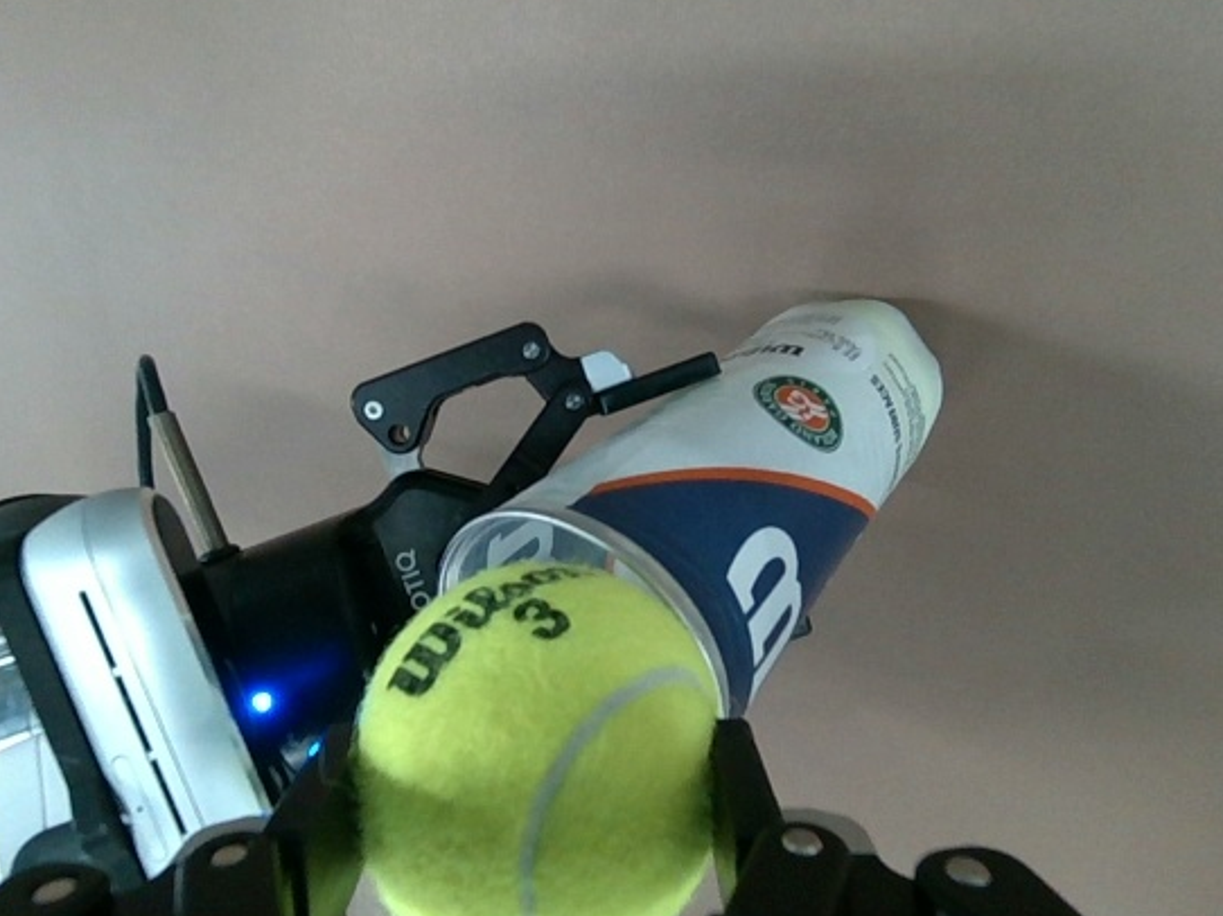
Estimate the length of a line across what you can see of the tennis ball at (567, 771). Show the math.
Real size ≈ 5.5 cm
Endpoints: (355, 759), (706, 780)
Size in pixels = √((706 - 355)² + (780 - 759)²) = 352 px
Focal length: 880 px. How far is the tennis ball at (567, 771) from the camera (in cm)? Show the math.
Depth = focal length × real size / size in pixels = 880 × 5.5 / 352 = 13.8 cm
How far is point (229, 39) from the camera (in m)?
0.483
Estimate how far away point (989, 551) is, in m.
0.352
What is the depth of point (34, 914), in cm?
9.9
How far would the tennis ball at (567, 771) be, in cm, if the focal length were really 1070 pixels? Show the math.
Depth = focal length × real size / size in pixels = 1070 × 5.5 / 352 = 16.7 cm
